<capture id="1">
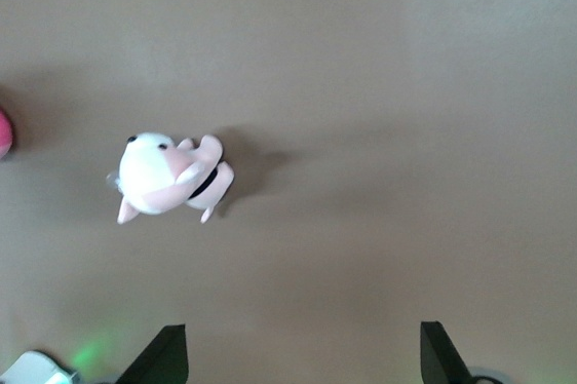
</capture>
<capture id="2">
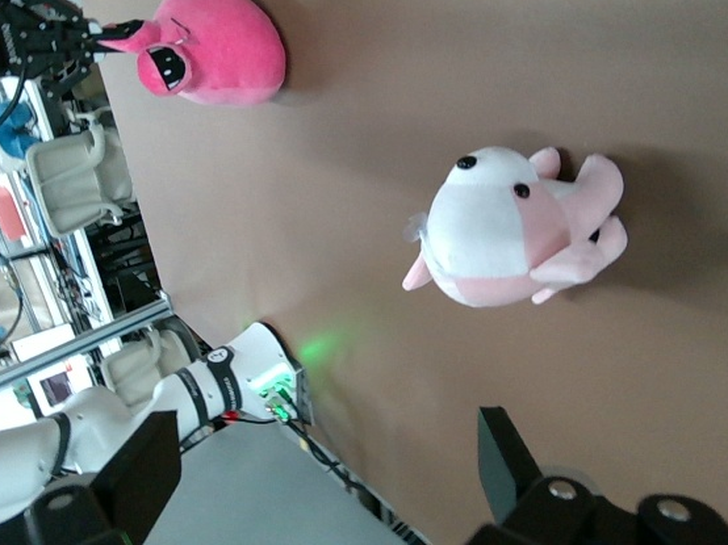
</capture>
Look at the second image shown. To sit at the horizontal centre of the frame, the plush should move left.
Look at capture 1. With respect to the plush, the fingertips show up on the right side of the frame.
